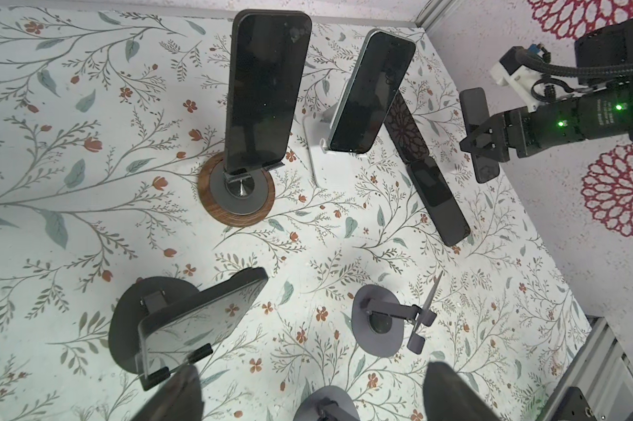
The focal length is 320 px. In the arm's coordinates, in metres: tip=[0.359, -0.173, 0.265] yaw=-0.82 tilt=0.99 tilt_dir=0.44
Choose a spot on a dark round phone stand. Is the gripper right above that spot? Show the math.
Dark round phone stand: pixel (238, 199)
Where the gripper would land: (196, 374)
Offset right in the image ≈ 0.020 m
Offset up in the image ≈ 0.172 m
Image right, in the arm's axes = (cos(yaw), sin(yaw)) = (cos(-0.82), sin(-0.82)) = (0.682, -0.731)
Image up, in the arm's axes = (-sin(yaw), cos(yaw)) = (0.731, 0.682)
Move = offset right × image right + offset up × image up = 0.020 × (0.682, -0.731) + 0.172 × (0.731, 0.682) = (0.139, 0.103) m
Target = tip + move = (0.359, -0.173) + (0.139, 0.103) = (0.498, -0.070) m
Distance to move = √(0.139² + 0.103²) = 0.173 m
Lined up (within 0.02 m)? 0.173 ≥ 0.02, so no
